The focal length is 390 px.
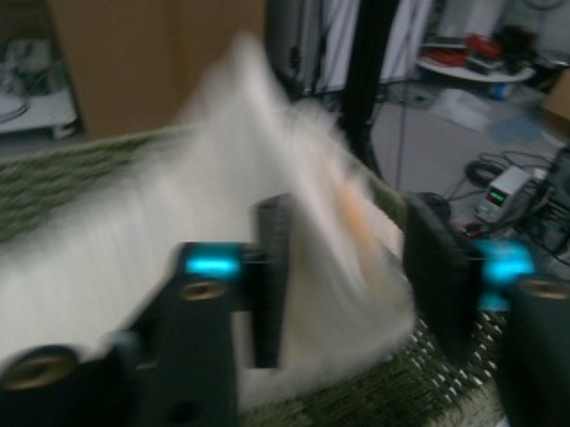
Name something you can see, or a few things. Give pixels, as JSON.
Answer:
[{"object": "cloth", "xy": [225, 187]}]

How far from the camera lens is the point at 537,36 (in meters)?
2.58

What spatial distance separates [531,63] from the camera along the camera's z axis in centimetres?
247.7

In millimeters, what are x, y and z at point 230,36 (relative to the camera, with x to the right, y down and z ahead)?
(-217, -719, 1580)

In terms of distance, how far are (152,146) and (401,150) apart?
1720 mm

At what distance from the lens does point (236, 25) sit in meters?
1.56

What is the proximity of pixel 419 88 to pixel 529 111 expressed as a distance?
26.81 inches

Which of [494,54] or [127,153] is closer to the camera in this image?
[127,153]

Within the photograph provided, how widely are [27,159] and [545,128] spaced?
8.301ft

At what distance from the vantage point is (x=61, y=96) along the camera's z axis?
1688 mm

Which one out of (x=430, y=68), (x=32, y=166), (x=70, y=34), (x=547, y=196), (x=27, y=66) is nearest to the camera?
(x=32, y=166)

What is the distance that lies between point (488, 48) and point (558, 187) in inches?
56.24

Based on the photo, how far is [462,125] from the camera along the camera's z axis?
207.8 centimetres

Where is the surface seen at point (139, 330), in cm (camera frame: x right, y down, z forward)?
(-2.3, 1.8, 6.2)

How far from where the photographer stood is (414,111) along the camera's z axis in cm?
217.7

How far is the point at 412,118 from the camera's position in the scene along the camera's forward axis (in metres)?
2.11

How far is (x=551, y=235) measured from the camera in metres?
1.29

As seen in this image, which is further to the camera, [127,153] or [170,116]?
[170,116]
